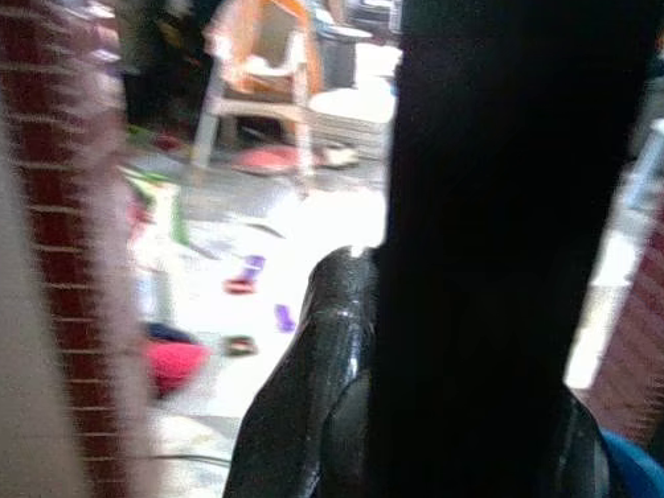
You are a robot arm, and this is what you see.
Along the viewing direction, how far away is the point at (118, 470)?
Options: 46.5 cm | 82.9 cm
82.9 cm

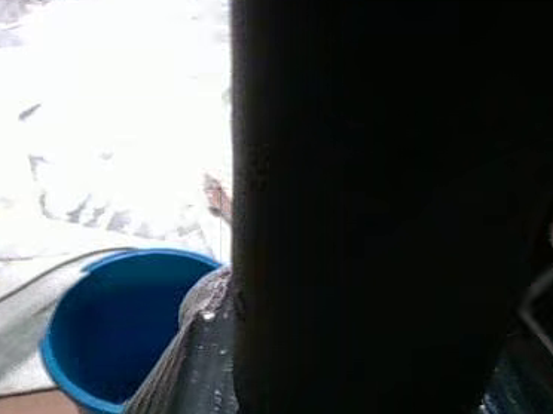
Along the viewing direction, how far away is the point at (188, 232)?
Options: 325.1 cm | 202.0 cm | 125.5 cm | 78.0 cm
125.5 cm

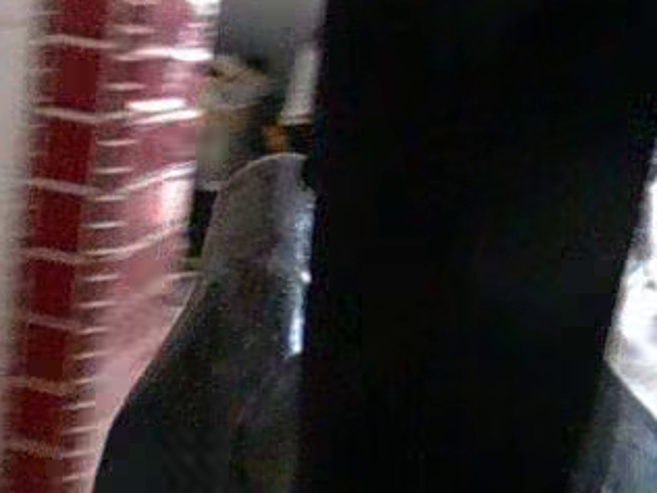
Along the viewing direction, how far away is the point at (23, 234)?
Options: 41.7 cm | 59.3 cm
59.3 cm

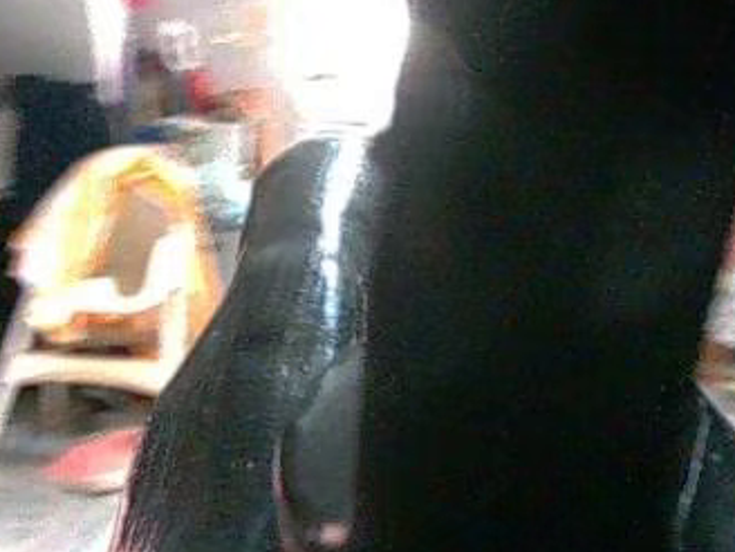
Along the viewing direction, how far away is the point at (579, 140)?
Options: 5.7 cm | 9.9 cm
5.7 cm

